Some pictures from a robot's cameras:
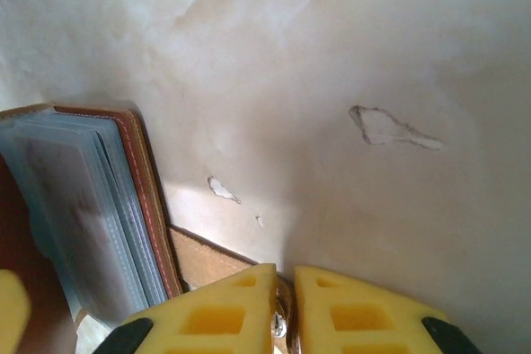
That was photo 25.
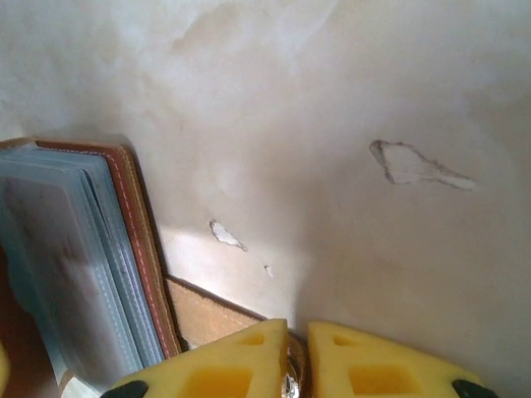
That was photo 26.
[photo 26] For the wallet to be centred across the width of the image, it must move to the right.
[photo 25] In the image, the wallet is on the left.
